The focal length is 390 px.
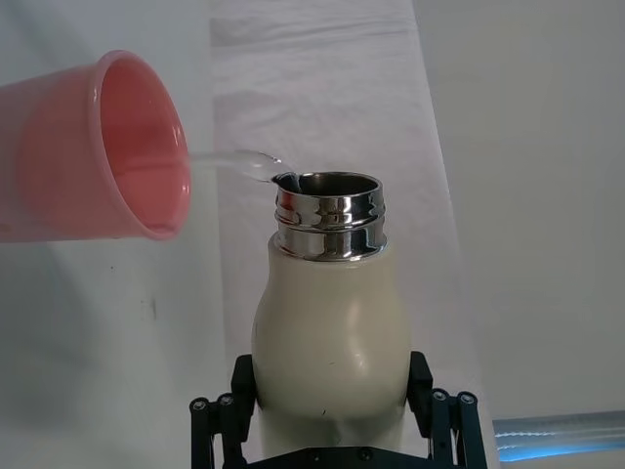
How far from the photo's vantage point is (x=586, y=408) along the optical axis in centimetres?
66.5

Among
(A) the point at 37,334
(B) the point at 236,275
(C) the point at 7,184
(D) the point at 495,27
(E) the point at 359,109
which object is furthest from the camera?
(D) the point at 495,27

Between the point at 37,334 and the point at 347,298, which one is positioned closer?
the point at 347,298

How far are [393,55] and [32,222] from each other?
56.8 centimetres

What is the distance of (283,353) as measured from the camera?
0.148 meters

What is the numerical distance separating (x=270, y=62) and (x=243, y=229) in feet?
0.871

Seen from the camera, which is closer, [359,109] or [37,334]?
[37,334]

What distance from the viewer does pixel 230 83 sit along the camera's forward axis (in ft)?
1.925

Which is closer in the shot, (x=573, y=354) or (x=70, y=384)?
(x=70, y=384)

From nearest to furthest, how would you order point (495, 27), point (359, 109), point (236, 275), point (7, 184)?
point (7, 184) → point (236, 275) → point (359, 109) → point (495, 27)

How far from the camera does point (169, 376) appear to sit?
0.300 metres

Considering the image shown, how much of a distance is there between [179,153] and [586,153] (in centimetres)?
86.9

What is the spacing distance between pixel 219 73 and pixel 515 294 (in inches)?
26.04

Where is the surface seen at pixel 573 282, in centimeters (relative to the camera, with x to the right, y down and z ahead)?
(49.2, 8.1, 72.7)

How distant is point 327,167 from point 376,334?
42.4 cm

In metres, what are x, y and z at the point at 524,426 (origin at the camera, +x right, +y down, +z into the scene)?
(0.357, 0.318, 0.652)

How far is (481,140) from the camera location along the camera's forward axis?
0.816 meters

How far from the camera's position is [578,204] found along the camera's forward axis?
2.485 feet

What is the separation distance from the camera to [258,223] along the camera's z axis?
53.8cm

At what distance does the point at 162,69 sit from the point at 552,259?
742 mm

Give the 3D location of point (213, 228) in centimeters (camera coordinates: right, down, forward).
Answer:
(-11.9, -1.4, 44.7)

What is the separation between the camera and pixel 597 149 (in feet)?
2.532

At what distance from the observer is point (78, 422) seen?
0.653 feet
